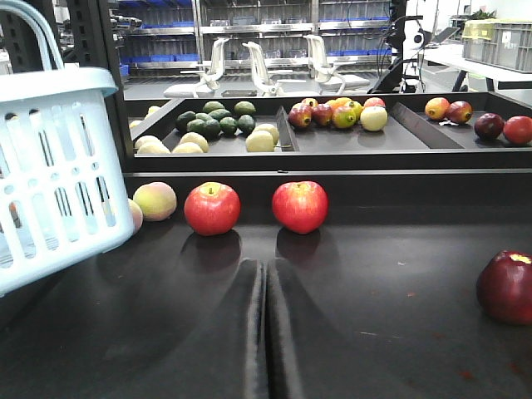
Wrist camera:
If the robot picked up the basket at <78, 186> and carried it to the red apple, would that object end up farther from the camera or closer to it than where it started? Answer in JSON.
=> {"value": "farther"}
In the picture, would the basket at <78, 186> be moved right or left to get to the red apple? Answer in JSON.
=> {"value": "right"}
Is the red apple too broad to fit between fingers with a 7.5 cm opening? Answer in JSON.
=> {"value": true}
